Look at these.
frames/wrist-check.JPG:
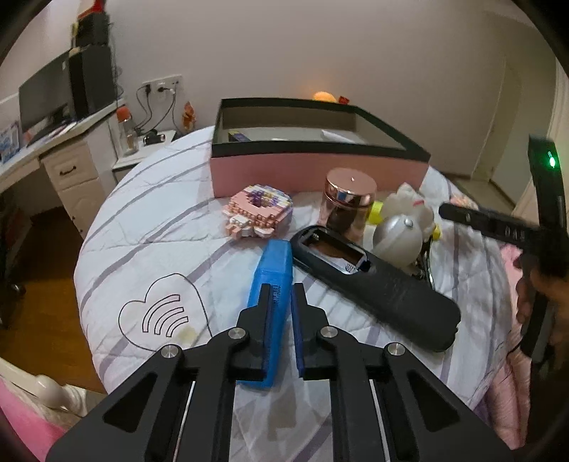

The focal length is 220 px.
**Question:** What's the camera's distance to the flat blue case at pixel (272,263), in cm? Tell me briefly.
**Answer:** About 14.5 cm from the camera.

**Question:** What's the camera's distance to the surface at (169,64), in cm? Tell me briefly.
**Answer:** Estimated at 82.8 cm.

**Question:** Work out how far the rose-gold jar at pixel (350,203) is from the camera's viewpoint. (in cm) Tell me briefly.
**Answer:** Maybe 16.3 cm.

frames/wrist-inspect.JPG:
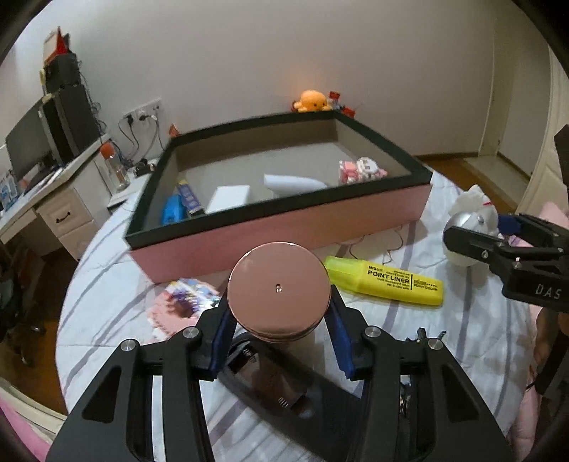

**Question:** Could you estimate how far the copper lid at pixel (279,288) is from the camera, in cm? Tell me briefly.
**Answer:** About 9.0 cm.

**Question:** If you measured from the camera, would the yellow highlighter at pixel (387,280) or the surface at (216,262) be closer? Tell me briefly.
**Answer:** That's the yellow highlighter at pixel (387,280).

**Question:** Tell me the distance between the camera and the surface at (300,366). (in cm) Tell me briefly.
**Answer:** Maybe 11.0 cm.

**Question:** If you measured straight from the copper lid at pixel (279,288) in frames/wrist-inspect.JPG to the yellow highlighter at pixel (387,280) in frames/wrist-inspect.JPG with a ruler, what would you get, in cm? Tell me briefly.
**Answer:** Roughly 9.8 cm in a straight line.

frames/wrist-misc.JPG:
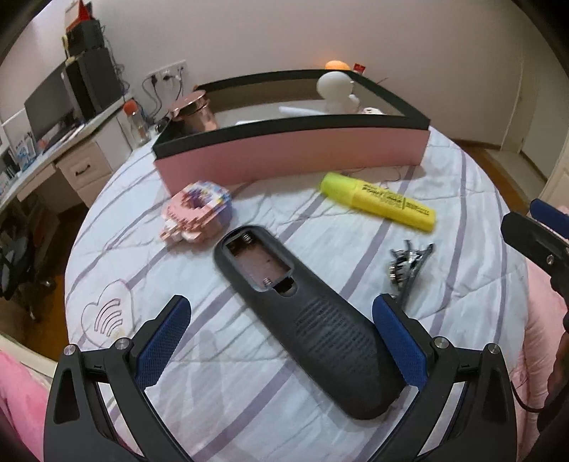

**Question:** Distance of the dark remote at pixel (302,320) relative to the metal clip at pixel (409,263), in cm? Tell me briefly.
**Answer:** Roughly 8.5 cm in a straight line.

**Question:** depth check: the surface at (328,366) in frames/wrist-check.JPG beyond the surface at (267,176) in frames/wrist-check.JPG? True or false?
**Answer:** False

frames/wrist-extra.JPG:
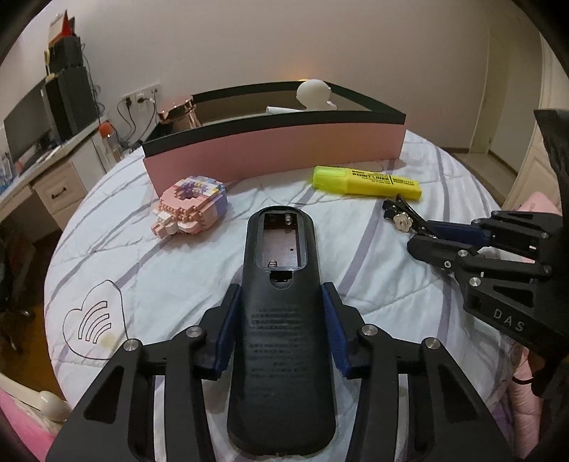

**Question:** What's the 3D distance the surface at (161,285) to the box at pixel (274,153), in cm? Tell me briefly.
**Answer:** approx 14.7 cm

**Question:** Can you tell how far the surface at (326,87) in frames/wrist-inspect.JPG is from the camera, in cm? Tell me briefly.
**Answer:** Looks like 112.7 cm.

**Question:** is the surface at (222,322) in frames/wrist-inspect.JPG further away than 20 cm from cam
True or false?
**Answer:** False

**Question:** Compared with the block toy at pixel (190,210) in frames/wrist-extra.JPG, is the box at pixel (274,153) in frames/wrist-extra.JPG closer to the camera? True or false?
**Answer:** False

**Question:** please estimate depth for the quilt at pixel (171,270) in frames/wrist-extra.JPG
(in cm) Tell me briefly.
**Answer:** Around 12.9 cm.

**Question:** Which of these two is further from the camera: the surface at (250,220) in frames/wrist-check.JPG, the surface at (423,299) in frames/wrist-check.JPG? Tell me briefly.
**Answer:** the surface at (250,220) in frames/wrist-check.JPG

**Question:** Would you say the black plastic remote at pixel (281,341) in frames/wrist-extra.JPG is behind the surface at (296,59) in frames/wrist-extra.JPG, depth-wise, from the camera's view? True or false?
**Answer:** False

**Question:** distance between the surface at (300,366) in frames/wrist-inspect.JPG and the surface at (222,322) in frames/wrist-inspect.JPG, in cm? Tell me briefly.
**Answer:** The distance is about 6.0 cm.

